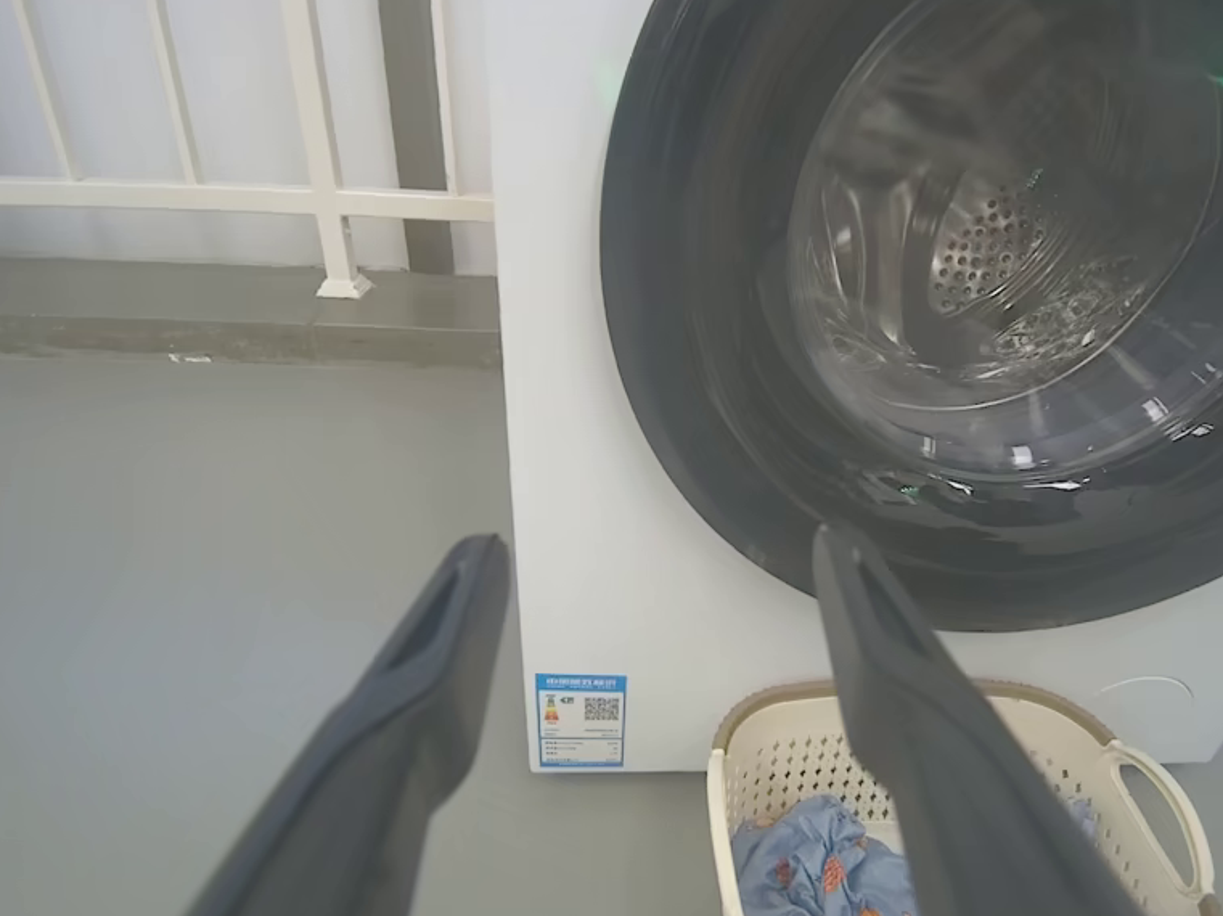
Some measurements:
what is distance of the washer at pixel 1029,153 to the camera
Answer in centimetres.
Approx. 44cm.
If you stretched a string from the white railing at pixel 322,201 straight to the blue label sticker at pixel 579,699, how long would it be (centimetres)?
Approx. 80cm.
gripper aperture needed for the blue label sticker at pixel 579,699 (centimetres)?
Approx. 6cm.
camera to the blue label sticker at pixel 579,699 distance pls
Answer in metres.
Approx. 0.57m.
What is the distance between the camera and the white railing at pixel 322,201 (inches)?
Approx. 42in.
